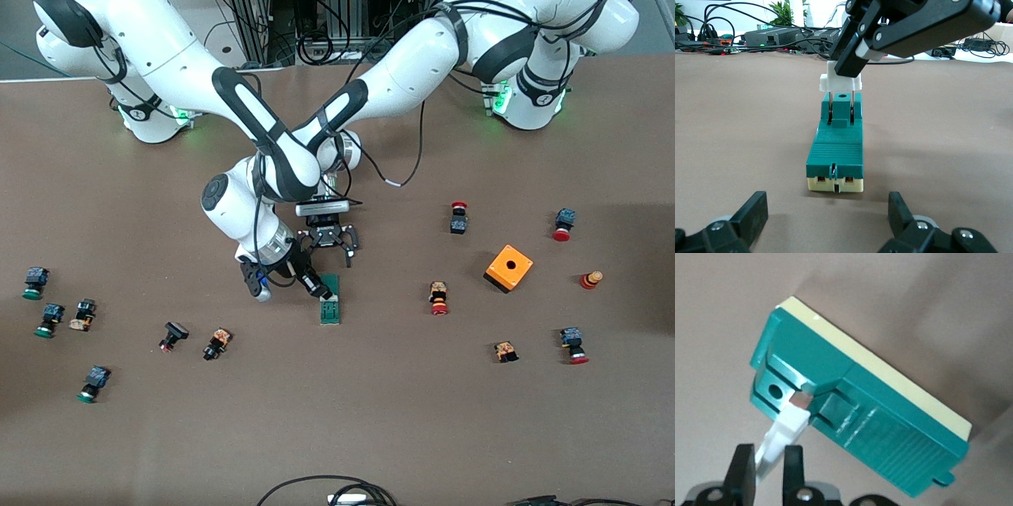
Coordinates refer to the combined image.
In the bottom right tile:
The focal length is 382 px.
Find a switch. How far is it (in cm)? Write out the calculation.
Pixel: (841, 408)
Edge pixels: (824, 401), (849, 423)
Apparent size = √((849 - 824)² + (423 - 401)²) = 33 px
Actual size ≈ 1.7 cm
Depth = focal length · actual size / apparent size = 382 · 1.7 / 33 = 19.7 cm
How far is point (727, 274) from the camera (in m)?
0.238
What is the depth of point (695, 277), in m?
0.253
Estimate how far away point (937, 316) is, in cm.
18.3
